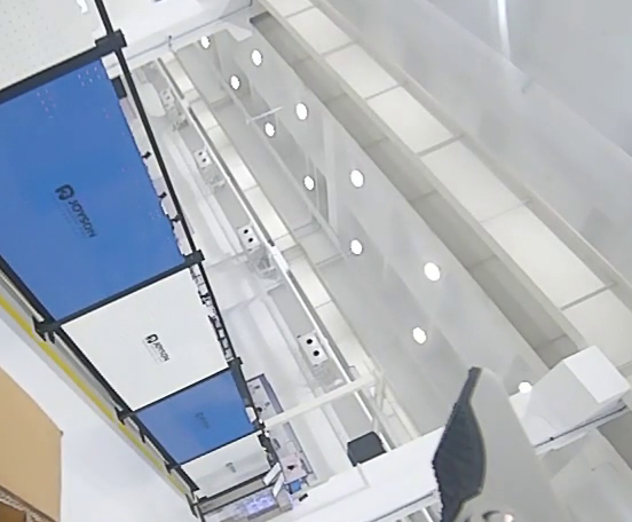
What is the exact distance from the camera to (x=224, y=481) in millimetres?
5778

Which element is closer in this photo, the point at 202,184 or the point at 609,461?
the point at 609,461

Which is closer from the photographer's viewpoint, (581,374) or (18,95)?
(18,95)

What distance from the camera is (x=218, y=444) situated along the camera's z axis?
16.633 ft

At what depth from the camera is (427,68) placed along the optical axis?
896.7cm

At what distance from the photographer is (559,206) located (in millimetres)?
8071

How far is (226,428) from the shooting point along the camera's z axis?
490.8 centimetres

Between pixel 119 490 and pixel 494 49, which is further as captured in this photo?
pixel 494 49

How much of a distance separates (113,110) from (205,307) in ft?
5.102

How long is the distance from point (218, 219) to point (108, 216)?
682.1 centimetres

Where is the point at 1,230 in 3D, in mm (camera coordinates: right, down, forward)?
(-1579, -181, 2578)

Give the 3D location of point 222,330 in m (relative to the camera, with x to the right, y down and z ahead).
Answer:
(-0.660, 0.497, 3.935)

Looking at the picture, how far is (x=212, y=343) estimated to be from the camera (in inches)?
156.63

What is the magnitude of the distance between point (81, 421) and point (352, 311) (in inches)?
267.64

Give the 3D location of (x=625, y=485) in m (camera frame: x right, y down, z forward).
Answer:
(3.920, 2.873, 7.385)

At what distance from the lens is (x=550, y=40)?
7488 mm

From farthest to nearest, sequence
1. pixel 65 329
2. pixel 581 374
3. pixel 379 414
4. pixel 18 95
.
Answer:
pixel 379 414
pixel 581 374
pixel 65 329
pixel 18 95

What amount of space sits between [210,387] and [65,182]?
2.275m

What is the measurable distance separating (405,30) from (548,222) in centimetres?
351.0

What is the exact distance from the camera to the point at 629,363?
23.434 feet

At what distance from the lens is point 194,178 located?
32.330ft

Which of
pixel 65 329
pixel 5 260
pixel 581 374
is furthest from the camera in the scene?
pixel 581 374

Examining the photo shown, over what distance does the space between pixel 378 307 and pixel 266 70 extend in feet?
15.805
